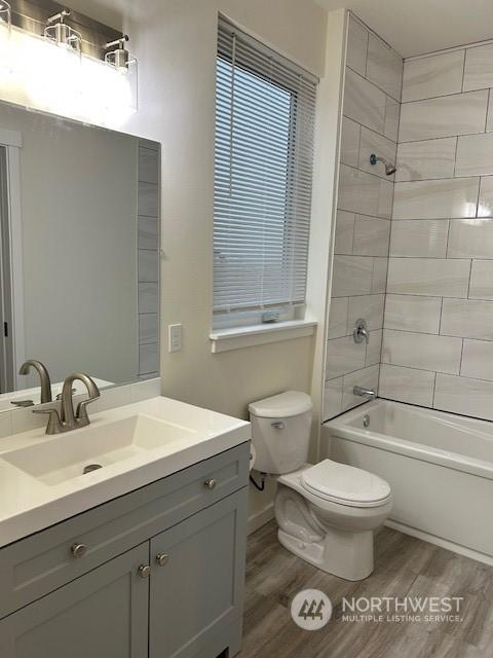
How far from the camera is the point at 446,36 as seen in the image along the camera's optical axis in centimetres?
291

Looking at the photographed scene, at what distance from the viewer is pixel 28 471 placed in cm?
151

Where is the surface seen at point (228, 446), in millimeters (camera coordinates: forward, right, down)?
(1699, -61, 398)

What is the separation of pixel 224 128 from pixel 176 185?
1.47ft

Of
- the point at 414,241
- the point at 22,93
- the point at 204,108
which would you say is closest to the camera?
the point at 22,93

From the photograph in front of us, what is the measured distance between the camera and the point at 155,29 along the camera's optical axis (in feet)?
6.05

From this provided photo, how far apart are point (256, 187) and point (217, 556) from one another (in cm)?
168

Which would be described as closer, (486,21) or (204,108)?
(204,108)

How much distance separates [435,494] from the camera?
266cm

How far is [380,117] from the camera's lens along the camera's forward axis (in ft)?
10.2

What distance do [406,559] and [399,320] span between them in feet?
5.08

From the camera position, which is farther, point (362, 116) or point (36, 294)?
point (362, 116)

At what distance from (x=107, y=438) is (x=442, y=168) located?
2654 millimetres

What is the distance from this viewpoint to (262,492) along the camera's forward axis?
110 inches

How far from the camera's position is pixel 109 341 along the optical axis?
187 cm

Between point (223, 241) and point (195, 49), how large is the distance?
0.79 m

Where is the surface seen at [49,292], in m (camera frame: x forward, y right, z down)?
(1.68, -0.66, -0.12)

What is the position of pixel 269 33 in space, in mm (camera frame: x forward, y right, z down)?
(2377, 109, -1398)

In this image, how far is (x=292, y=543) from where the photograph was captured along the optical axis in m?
2.57

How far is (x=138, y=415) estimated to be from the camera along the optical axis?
1847mm

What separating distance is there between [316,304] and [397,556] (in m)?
1.40

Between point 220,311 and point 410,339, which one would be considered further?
point 410,339

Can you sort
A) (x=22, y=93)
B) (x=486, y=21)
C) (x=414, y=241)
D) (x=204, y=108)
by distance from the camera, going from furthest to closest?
(x=414, y=241), (x=486, y=21), (x=204, y=108), (x=22, y=93)
